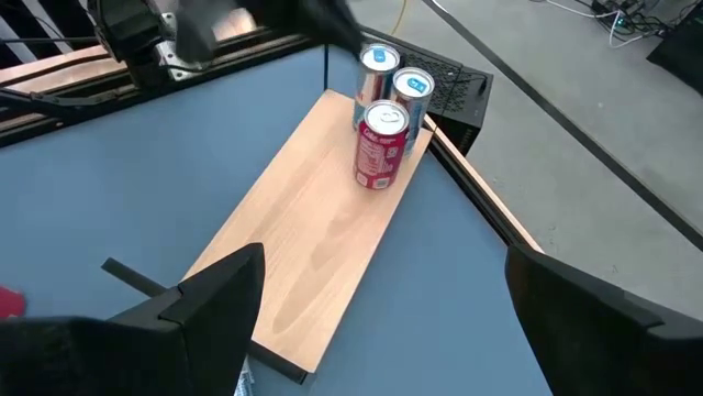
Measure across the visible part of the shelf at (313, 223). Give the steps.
Physical size: about 19.6 cm
Endpoints: (248, 191), (373, 253)
Size in pixels = sqrt((373 - 248)^2 + (253 - 191)^2) = 140 px
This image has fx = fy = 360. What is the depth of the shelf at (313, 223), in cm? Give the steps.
Depth = focal length * physical size / size in pixels = 360 * 19.6 / 140 = 50.4 cm
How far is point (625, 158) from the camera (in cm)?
166.9
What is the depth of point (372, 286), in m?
0.498
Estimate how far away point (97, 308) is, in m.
0.452
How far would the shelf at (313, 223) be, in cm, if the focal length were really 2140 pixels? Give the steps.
Depth = focal length * physical size / size in pixels = 2140 * 19.6 / 140 = 299.6 cm
